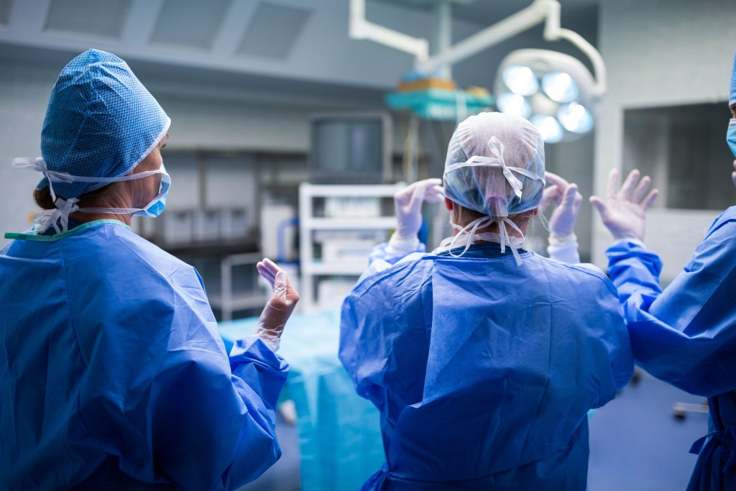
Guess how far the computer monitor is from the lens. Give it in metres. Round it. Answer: ~3.8 m
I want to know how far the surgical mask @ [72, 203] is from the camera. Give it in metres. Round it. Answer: ~1.5 m
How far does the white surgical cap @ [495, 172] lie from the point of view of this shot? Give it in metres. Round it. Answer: ~1.6 m
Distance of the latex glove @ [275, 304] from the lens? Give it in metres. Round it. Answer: ~1.7 m
